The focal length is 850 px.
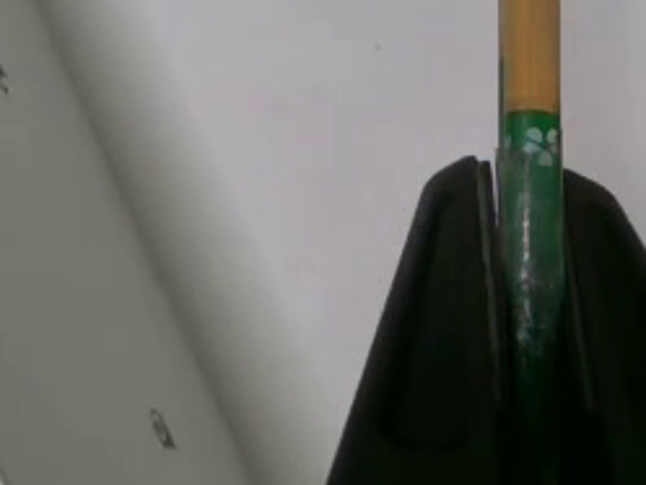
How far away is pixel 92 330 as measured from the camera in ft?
0.696

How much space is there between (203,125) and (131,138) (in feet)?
0.083

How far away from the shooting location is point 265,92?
28.8 centimetres

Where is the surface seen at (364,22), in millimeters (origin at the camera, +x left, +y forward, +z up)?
(-15, 286, 75)

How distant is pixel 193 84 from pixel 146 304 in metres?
0.077

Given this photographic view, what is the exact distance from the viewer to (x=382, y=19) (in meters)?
0.285

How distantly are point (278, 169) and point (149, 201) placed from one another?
4.5cm

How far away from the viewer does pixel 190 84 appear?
0.962 feet

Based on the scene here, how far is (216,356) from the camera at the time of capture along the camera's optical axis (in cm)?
28.4

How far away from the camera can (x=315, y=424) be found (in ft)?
0.901

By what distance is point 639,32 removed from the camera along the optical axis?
0.888 ft

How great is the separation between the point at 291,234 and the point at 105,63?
0.289 feet

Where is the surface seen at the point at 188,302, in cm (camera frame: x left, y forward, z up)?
(4.3, 28.8, -1.9)

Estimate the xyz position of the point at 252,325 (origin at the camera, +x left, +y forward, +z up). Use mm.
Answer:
(21, 282, -26)

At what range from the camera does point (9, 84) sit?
24.0cm

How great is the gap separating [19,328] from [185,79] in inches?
5.39

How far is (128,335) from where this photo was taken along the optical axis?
0.234 m
